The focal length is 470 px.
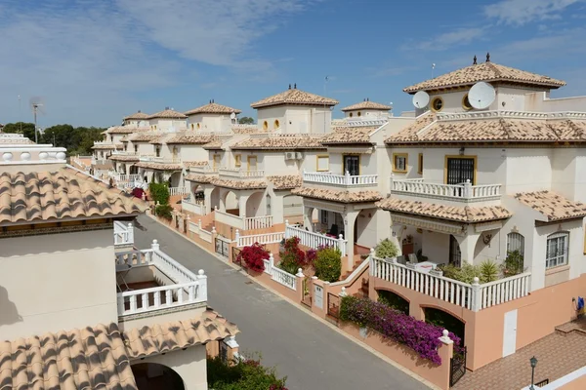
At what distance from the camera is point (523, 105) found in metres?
21.7

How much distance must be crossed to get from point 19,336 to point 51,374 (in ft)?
4.10

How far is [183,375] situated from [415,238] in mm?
15796

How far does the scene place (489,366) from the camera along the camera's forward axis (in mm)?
14547

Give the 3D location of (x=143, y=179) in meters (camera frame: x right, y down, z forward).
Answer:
(-15.99, -1.61, 49.84)

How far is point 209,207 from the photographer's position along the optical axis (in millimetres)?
34594

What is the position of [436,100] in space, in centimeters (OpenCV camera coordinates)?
(715, -471, 2336)

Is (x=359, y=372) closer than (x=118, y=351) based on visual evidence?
No

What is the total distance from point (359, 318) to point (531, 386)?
19.4 ft

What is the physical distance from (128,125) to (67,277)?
68.6 metres

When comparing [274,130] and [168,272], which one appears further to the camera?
[274,130]

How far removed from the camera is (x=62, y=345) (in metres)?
7.85

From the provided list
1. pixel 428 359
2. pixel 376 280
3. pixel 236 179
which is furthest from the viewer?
pixel 236 179

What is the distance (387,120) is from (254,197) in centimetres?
1246

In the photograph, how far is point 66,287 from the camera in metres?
8.23

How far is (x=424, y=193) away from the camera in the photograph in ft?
60.0

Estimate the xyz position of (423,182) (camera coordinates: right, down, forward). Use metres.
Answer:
(5.29, -0.50, 18.97)

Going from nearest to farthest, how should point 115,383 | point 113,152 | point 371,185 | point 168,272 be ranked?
1. point 115,383
2. point 168,272
3. point 371,185
4. point 113,152

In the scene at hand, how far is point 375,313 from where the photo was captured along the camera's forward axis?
1602cm

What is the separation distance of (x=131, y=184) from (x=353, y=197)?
30.3 metres

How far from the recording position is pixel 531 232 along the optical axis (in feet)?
53.1

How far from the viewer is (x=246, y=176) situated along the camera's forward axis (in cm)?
3059

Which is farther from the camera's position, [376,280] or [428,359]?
[376,280]
